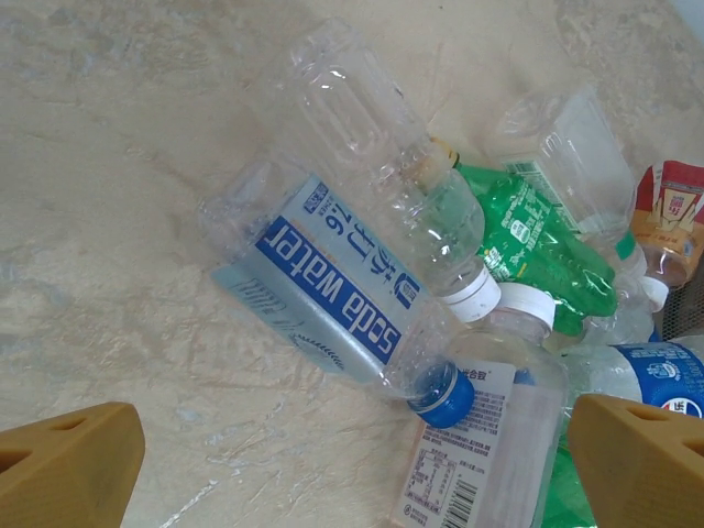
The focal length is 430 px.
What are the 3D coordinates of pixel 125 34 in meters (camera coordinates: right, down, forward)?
(-0.102, -0.104, 0.195)

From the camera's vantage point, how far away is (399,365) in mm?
186

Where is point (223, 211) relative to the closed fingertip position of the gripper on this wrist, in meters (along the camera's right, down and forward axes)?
(-0.045, -0.052, 0.061)

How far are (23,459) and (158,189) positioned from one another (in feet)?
0.474

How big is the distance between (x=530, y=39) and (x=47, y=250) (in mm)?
369

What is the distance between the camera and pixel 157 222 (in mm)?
193

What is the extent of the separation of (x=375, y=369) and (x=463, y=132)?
0.628 feet

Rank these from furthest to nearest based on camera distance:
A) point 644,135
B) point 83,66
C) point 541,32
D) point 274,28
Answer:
point 644,135 > point 541,32 > point 274,28 > point 83,66

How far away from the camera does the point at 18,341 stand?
0.164 metres

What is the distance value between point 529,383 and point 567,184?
0.425 ft

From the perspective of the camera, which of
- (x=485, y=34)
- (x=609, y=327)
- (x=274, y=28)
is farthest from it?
(x=485, y=34)

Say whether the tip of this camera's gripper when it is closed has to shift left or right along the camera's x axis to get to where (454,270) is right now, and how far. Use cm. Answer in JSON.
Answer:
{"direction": "right", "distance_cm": 5.3}

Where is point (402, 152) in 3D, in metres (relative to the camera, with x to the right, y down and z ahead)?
(0.024, -0.048, 0.190)

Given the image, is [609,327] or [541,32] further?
[541,32]

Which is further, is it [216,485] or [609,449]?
[216,485]

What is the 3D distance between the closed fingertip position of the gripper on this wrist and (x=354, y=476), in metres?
0.157

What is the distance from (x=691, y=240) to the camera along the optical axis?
329mm

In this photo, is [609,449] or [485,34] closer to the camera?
[609,449]

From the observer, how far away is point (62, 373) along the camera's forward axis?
0.557 feet

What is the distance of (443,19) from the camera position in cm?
29.9

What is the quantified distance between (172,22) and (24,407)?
0.181 m

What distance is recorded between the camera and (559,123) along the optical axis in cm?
25.1

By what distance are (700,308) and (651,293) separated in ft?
0.241

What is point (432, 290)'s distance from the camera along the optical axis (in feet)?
0.735

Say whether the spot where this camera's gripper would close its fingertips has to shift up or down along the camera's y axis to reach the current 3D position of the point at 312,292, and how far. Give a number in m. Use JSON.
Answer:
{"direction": "up", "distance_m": 0.022}

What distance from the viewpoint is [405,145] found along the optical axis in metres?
0.191

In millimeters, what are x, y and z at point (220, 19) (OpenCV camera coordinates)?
(-65, -124, 218)
